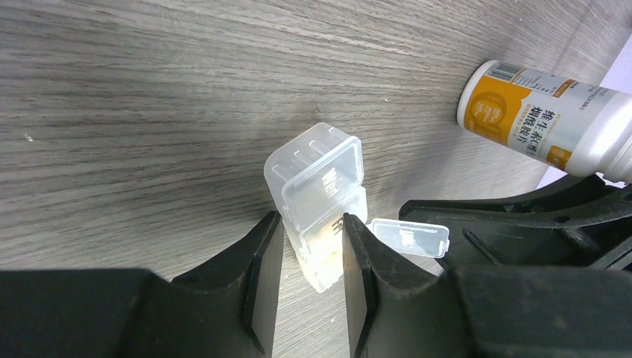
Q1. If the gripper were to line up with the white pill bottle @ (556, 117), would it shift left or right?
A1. right

